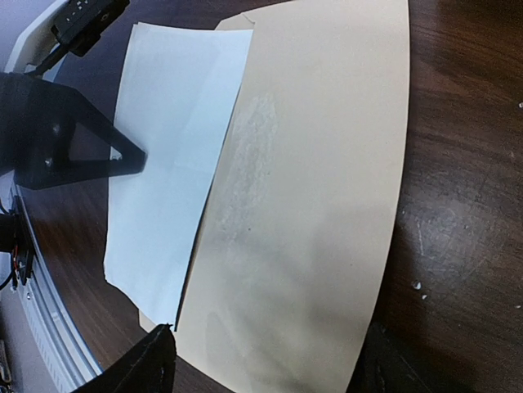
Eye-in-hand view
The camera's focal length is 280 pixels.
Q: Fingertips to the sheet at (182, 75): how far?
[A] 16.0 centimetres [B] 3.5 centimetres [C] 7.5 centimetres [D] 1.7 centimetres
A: [A]
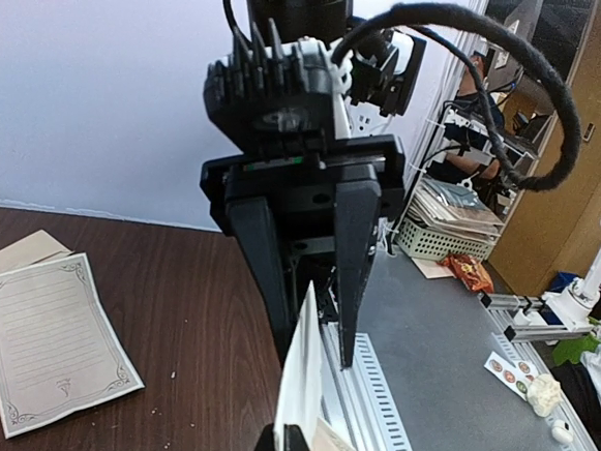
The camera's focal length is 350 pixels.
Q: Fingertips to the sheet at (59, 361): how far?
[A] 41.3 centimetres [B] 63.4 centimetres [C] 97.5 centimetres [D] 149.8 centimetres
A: [A]
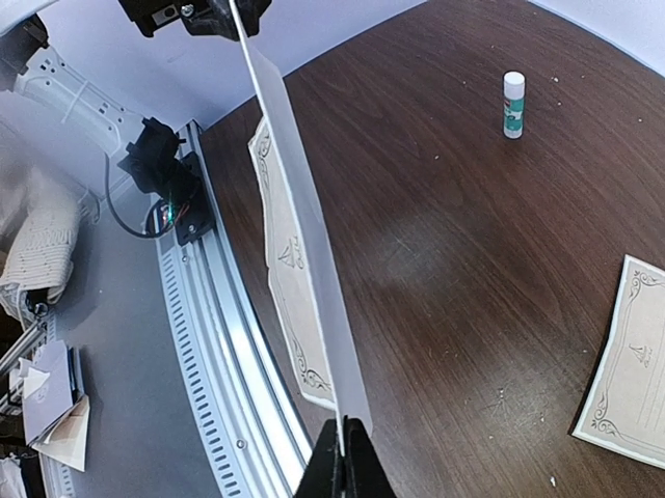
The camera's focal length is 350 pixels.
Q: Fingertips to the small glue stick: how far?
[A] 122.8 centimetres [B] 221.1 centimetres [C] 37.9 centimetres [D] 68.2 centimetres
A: [C]
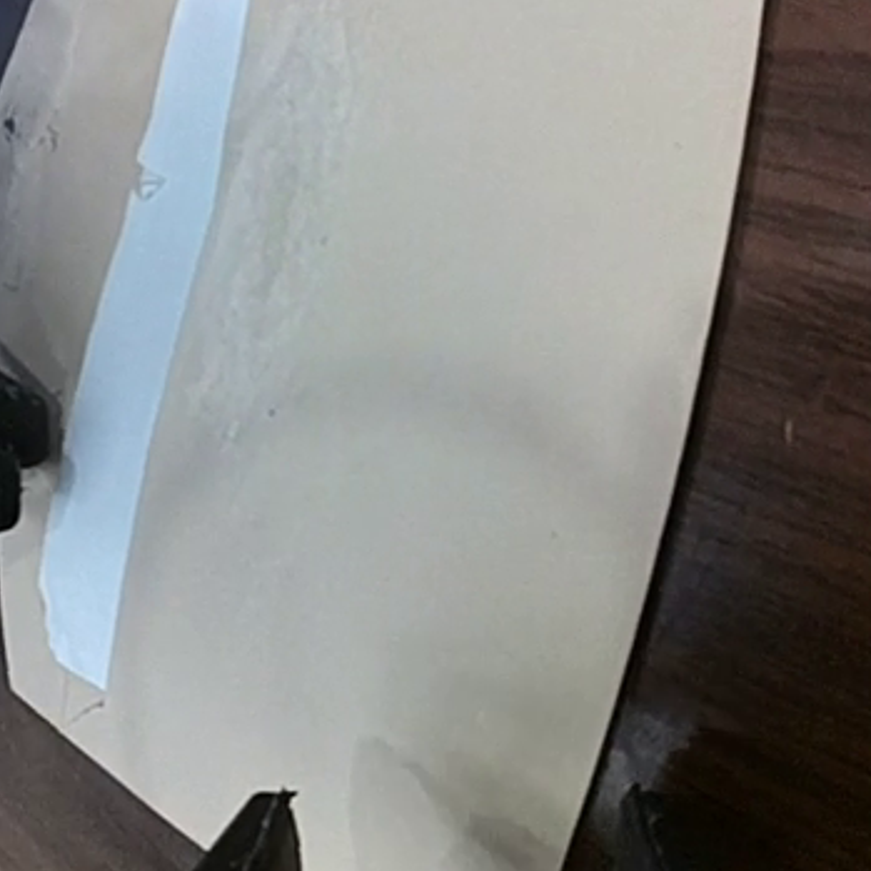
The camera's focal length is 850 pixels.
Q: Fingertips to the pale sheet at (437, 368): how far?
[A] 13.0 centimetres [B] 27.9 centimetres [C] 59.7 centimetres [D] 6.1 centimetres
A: [D]
